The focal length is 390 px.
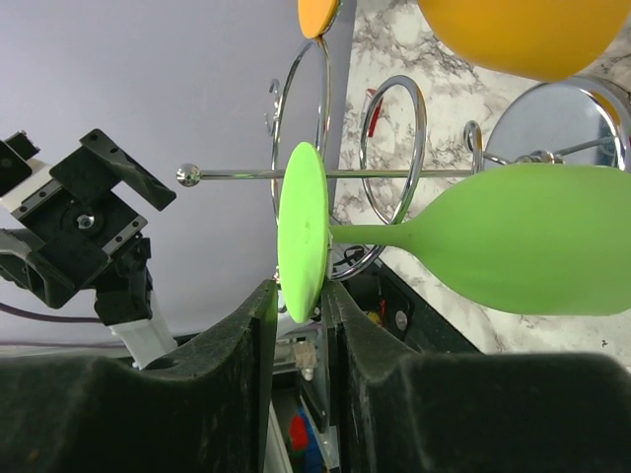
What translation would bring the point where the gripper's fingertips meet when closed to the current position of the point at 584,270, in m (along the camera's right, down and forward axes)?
(0.125, -0.004, 0.020)

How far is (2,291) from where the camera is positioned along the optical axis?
729mm

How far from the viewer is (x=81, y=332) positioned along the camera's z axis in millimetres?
804

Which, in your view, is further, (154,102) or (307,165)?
(154,102)

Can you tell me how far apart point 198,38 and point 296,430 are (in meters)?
2.234

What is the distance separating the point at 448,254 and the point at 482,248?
15 mm

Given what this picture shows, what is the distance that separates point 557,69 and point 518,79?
6.06 inches

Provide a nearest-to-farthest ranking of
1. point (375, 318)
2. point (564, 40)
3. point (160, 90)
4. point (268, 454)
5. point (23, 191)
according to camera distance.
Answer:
1. point (564, 40)
2. point (23, 191)
3. point (375, 318)
4. point (160, 90)
5. point (268, 454)

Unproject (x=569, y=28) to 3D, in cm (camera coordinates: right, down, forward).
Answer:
(13.7, -11.4, 20.8)

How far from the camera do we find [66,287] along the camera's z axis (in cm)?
33.0

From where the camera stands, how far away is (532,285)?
0.173 metres

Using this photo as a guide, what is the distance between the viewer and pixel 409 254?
56.1 cm

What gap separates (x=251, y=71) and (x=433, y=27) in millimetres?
564

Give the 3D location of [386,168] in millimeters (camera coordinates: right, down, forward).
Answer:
(110, -111, 613)

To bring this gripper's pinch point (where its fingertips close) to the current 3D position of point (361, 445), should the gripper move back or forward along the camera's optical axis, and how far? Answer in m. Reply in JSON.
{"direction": "back", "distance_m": 0.087}

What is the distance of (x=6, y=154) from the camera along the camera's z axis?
34.5 centimetres

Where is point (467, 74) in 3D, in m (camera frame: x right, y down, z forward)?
(0.169, -0.184, 0.433)

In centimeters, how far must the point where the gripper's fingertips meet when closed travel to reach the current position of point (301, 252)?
1.5

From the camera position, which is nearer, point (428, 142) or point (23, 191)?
point (23, 191)

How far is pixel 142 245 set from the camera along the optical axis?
0.457 meters

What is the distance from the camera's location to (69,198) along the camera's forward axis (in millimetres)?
362

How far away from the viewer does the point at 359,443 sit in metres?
0.063

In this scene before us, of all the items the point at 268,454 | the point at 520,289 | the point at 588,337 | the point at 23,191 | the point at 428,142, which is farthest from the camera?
the point at 268,454

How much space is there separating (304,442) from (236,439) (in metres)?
2.504

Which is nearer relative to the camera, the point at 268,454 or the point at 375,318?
the point at 375,318

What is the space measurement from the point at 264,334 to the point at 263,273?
791mm

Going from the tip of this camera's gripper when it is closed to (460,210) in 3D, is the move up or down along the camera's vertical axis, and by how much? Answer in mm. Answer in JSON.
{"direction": "up", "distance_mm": 31}
